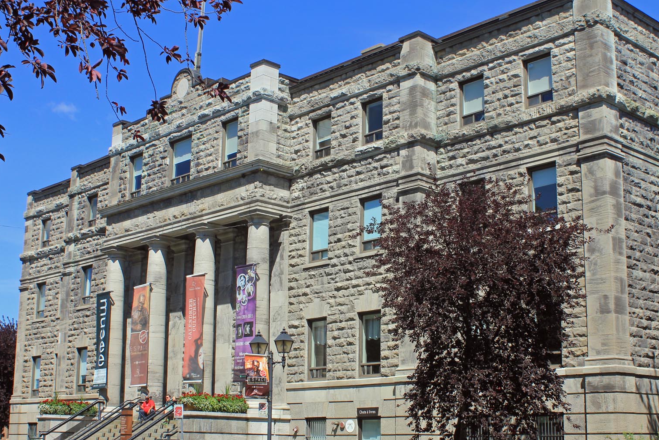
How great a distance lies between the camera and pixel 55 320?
48003 mm

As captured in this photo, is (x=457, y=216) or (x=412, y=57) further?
(x=412, y=57)

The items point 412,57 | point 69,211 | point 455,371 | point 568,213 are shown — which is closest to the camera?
point 455,371

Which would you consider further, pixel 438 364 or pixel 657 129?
pixel 657 129

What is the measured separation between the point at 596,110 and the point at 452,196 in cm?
536

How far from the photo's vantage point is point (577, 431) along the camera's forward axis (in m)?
22.8

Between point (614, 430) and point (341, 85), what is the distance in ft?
55.4

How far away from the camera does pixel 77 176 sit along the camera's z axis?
157 ft

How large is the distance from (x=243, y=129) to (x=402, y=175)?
8.31m

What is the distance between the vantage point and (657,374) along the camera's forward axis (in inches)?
930

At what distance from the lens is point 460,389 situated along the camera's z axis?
66.4 ft

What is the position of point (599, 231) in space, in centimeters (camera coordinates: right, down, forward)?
(769, 32, 2350)

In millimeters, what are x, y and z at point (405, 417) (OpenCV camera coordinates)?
(2262, 5875, 24566)

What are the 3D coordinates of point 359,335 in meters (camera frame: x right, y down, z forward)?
(1.08, 4.17, 29.97)

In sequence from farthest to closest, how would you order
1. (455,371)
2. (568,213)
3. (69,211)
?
(69,211)
(568,213)
(455,371)

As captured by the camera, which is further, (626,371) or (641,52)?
(641,52)

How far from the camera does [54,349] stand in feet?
155

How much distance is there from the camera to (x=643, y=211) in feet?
81.8

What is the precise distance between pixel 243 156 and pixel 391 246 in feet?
43.3

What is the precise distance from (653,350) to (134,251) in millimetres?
25086

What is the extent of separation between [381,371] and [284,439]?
16.8 ft

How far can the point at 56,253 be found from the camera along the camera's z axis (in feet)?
162

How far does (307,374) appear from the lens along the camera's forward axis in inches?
1231
